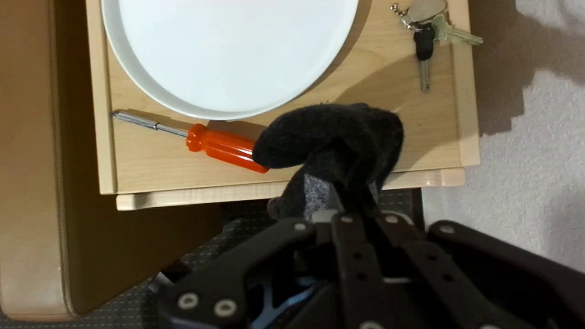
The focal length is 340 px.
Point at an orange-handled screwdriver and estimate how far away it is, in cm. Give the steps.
Pixel: (201, 139)
Opposite edges: (187, 147), (194, 125)
Size in pixels = √((194 − 187)² + (147 − 125)²) = 23 px
True size ≈ 2.3 cm
Depth = focal length × true size / size in pixels = 340 × 2.3 / 23 = 34.0 cm
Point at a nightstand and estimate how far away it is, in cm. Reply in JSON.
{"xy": [155, 170], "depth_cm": 35.6}
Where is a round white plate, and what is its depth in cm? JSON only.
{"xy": [228, 52], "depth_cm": 34.1}
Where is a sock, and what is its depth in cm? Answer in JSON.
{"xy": [329, 137], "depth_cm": 15.2}
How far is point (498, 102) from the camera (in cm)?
48.1
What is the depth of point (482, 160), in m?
0.547
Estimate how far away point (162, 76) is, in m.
0.348
